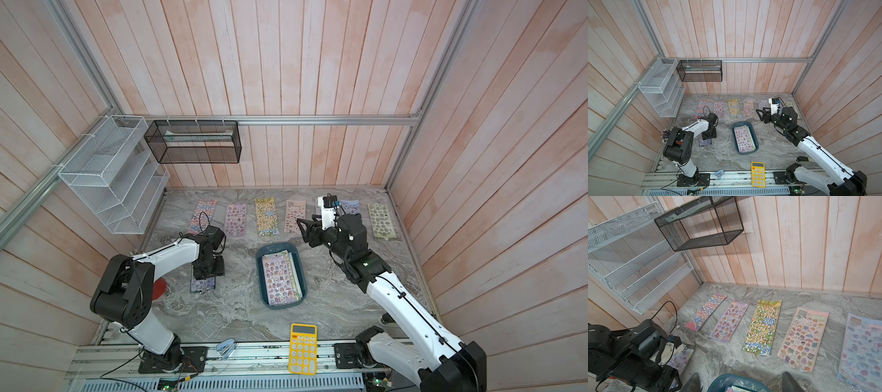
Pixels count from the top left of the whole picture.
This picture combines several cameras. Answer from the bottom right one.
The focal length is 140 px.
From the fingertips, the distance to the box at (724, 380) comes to 11.6 in.
